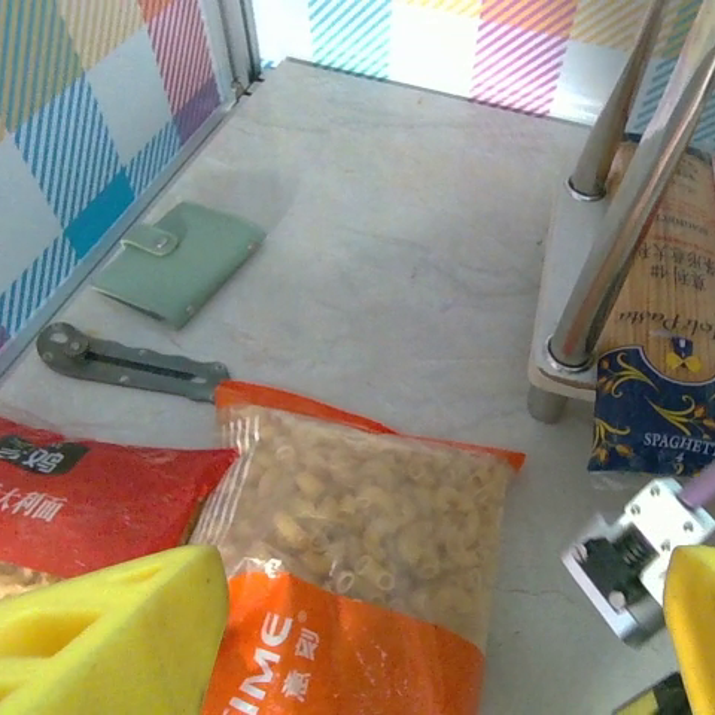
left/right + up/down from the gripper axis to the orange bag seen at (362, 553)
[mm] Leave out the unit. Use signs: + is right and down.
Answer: (-38, 131)
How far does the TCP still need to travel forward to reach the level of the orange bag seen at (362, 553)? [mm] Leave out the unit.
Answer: 140
